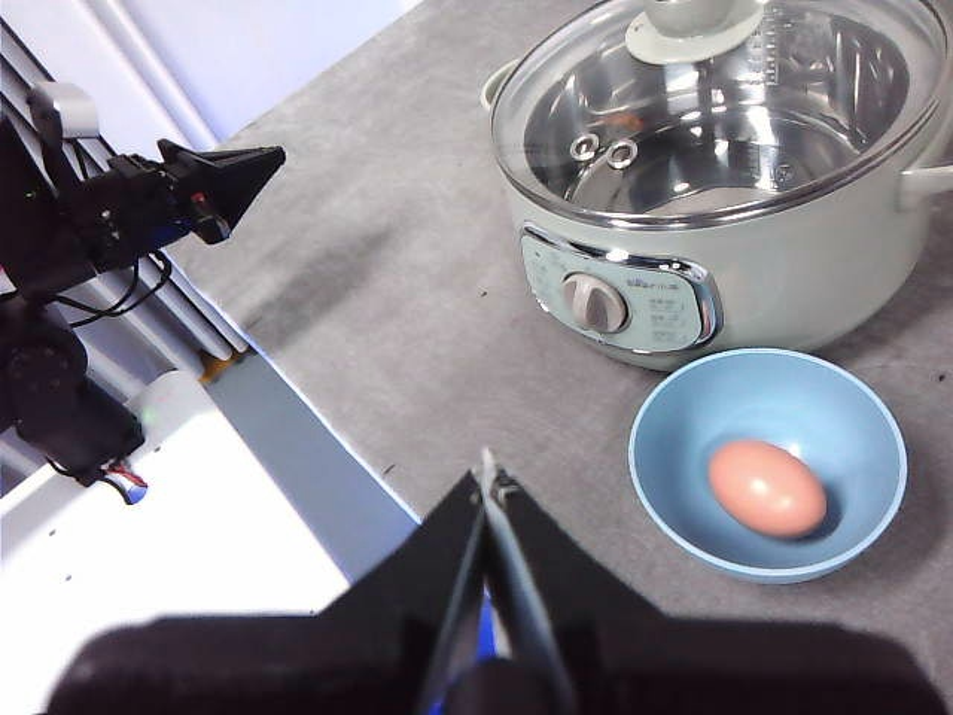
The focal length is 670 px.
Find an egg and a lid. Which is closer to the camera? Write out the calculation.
Egg: pixel (763, 484), depth ≈ 32.9 cm
Lid: pixel (611, 137), depth ≈ 45.5 cm
Comparison: 32.9 < 45.5
Closer to the camera: egg
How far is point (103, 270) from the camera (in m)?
0.432
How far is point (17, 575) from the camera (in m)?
0.487
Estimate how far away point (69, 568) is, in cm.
47.7
